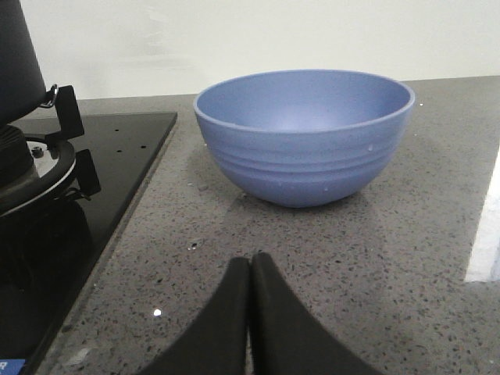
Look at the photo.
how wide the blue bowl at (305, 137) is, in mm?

121mm

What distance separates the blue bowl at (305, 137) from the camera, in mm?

202mm

